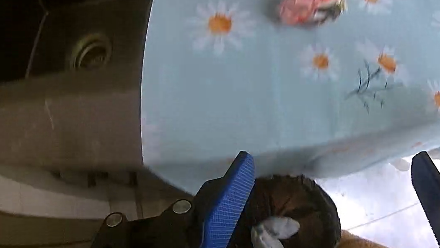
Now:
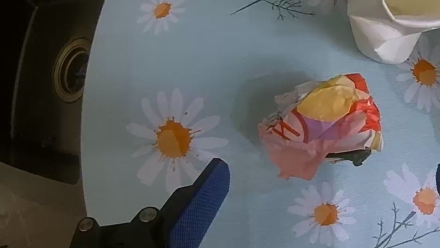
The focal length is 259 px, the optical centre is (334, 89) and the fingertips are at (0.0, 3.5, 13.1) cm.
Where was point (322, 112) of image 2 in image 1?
out of view
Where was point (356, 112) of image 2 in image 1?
out of view
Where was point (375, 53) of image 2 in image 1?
out of view
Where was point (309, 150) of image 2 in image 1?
[308, 5]
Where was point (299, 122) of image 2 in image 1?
out of view
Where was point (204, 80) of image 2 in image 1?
out of view
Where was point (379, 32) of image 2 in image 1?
out of view
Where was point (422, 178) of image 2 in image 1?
[380, 48]
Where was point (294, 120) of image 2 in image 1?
out of view
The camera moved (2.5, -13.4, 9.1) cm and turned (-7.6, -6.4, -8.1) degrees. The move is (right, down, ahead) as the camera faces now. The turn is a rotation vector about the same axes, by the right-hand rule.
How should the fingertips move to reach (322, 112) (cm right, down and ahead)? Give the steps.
Same point in image 1: out of view, so can't triangulate
Depth ≈ 11.7 cm
Right of the camera = (x - centre x) × depth / focal length = (322 - 334) × 11.7 / 259 = -0.5 cm
Down from the camera = (y - centre y) × depth / focal length = (112 - 89) × 11.7 / 259 = 1.0 cm
Offset = (right, down, depth) - fingertips = (-0.5, 1.0, 11.7) - (0.0, 3.5, 13.1) = (-0.5, -2.5, -1.4) cm
Between the fingers? no
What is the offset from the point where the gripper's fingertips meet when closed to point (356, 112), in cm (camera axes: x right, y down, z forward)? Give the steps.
Same point in image 1: out of view, so can't triangulate
Depth ≈ 12.2 cm
Right of the camera = (x - centre x) × depth / focal length = (356 - 334) × 12.2 / 259 = 1.0 cm
Down from the camera = (y - centre y) × depth / focal length = (112 - 89) × 12.2 / 259 = 1.1 cm
Offset = (right, down, depth) - fingertips = (1.0, 1.1, 12.2) - (0.0, 3.5, 13.1) = (1.0, -2.4, -0.9) cm
Between the fingers? no
